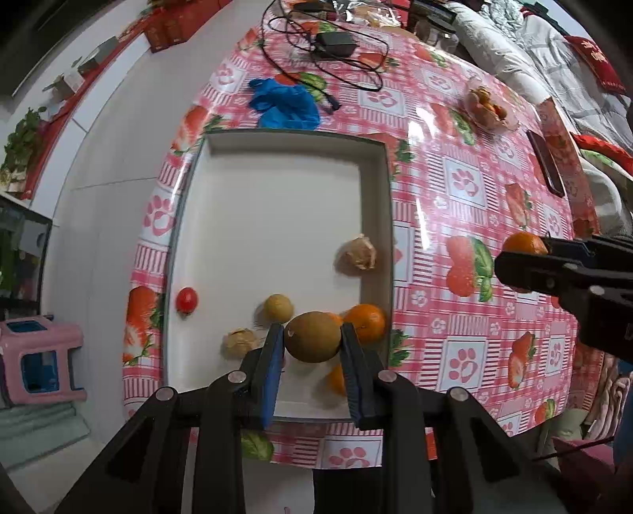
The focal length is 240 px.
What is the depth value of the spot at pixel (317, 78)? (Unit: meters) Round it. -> 0.29 m
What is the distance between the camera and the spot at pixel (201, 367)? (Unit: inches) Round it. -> 9 in
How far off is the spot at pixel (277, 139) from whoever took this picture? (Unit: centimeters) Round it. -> 24 cm
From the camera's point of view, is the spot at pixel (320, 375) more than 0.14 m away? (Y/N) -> Y
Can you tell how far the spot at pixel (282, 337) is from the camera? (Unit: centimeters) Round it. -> 11 cm
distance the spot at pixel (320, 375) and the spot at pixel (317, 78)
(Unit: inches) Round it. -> 16 in
